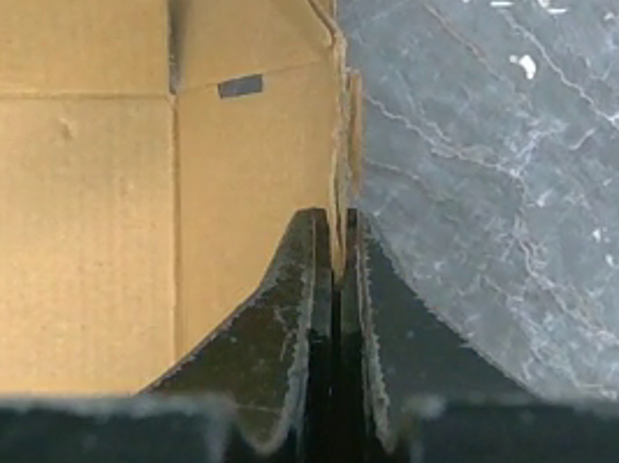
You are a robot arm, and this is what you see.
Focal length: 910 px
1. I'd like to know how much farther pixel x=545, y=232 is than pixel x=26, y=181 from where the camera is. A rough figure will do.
2 inches
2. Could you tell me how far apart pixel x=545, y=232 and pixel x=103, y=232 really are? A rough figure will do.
6 inches
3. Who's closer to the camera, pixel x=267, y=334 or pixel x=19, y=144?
pixel x=267, y=334
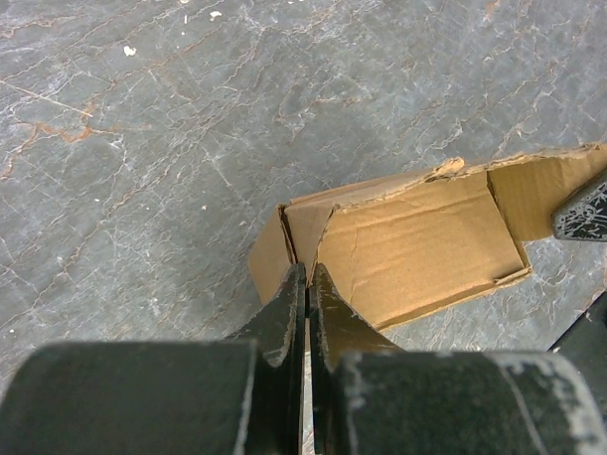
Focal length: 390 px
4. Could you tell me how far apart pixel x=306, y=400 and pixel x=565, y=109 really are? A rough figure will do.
16 inches
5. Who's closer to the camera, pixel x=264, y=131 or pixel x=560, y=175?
pixel x=560, y=175
